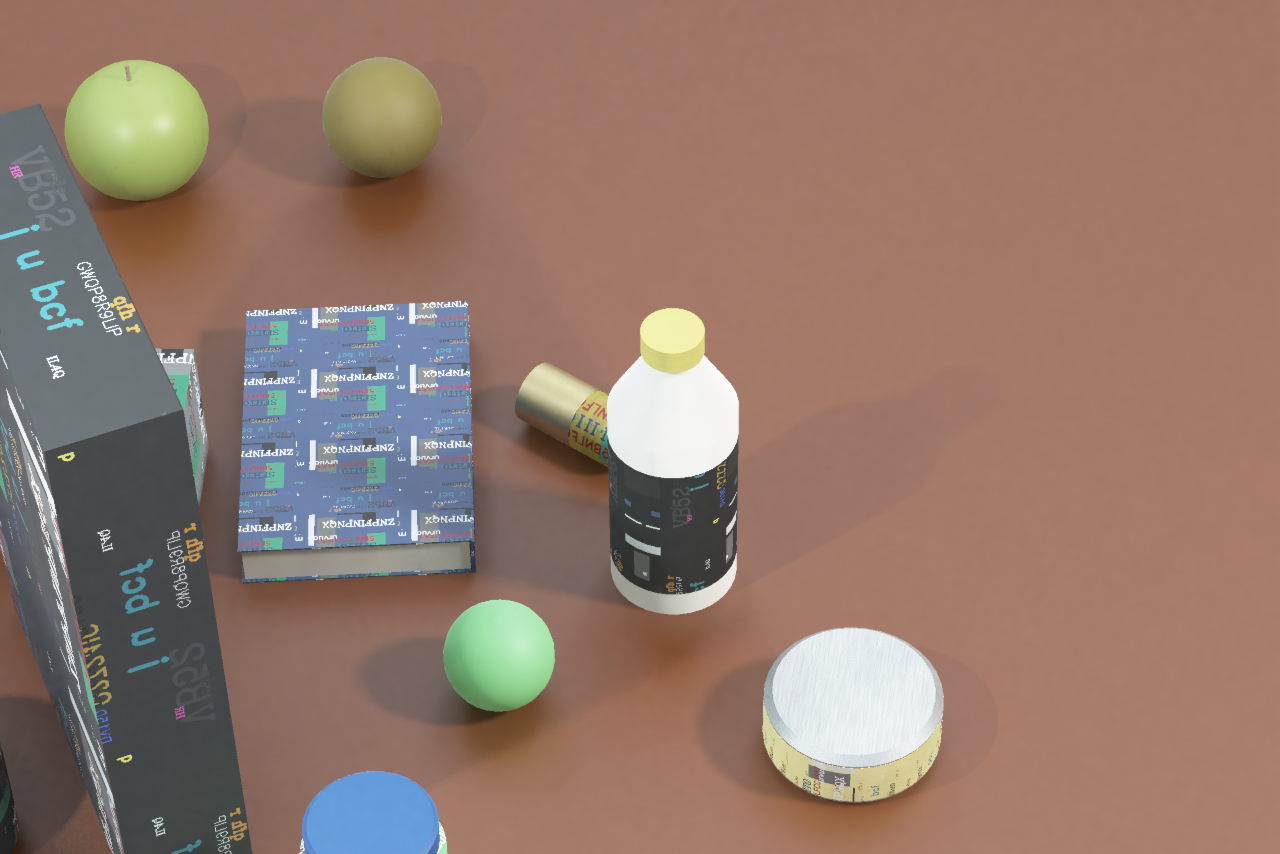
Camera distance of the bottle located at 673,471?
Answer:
Roughly 1.60 m from the viewpoint.
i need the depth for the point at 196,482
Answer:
Approximately 1.72 m.
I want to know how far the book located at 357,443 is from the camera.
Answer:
1.73 m, roughly.
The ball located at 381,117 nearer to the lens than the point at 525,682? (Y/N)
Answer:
N
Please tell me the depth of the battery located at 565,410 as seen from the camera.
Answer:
That's 1.74 m.
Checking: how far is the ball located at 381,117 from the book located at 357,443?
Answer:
Approximately 0.22 m.
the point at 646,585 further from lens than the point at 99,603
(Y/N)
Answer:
Y
